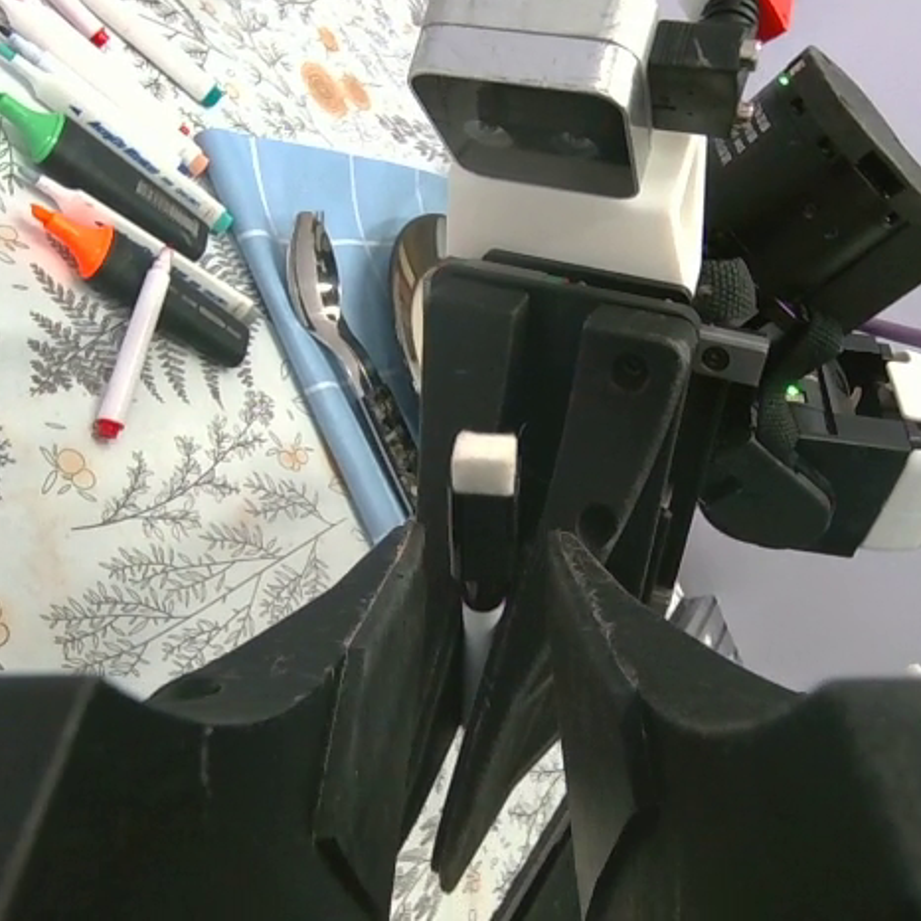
<question>How far should the end effector advance along its axis to be level with the green highlighter? [inches] Answer in JSON.</question>
<answer>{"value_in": 7.9}</answer>
<question>How much more must the gripper move forward for its fingers to be level with the slim white pen at (121, 386)? [inches] Answer in JSON.</question>
<answer>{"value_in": 4.9}</answer>
<question>Is the red cap at (775, 6) within a radius of 9 inches around the gripper fingertips? Answer in JSON.</question>
<answer>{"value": true}</answer>
<question>Checking alignment with the slim white pen at (121, 386): does the arm go left or right? Answer in JSON.</question>
<answer>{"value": "left"}</answer>
